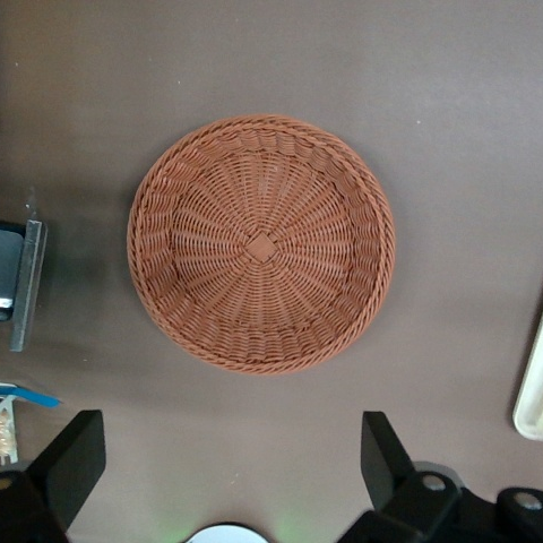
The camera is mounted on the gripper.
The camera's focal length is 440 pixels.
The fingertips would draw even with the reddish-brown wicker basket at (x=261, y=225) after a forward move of 14.2 in.
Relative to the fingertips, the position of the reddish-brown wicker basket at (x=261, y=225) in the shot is higher.
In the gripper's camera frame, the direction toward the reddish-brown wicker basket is up.
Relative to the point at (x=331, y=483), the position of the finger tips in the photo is higher.
